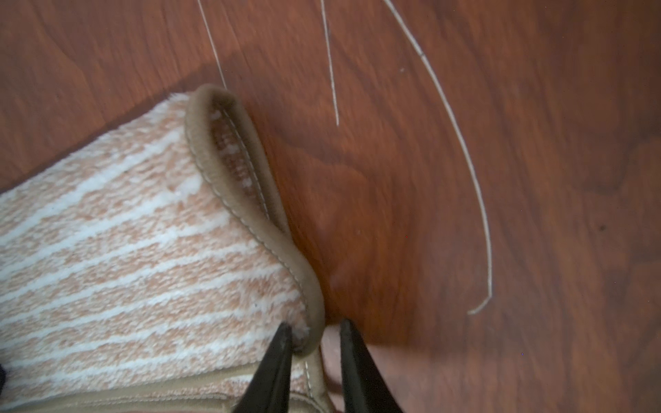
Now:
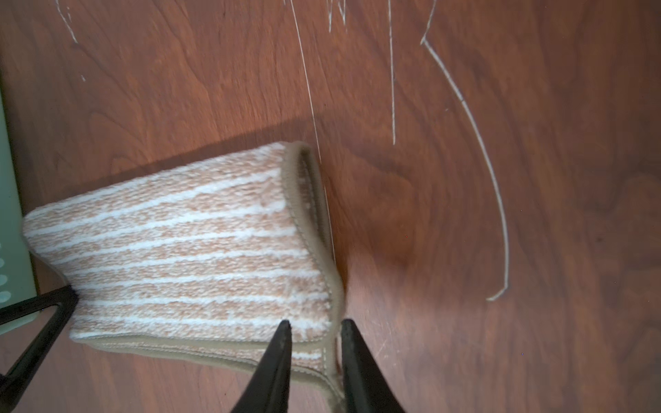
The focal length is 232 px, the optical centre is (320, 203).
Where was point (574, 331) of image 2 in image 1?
[572, 340]
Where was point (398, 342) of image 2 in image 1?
hidden
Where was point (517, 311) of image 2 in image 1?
[505, 323]
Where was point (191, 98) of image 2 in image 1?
[62, 84]
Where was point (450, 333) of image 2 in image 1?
[428, 355]
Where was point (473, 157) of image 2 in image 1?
[441, 133]
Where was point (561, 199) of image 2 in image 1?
[554, 179]
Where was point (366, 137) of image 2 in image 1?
[300, 118]
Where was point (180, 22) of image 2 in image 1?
out of view
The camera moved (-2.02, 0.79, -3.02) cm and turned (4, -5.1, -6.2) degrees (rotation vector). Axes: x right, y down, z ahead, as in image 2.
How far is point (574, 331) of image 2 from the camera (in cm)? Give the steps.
In image 1: (572, 340)
Lens distortion: small, but non-square pixels can throw off triangulation
Estimated depth ≈ 9.8 cm
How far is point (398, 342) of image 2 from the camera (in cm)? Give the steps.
In image 1: hidden, so can't triangulate
Estimated depth ≈ 12.3 cm
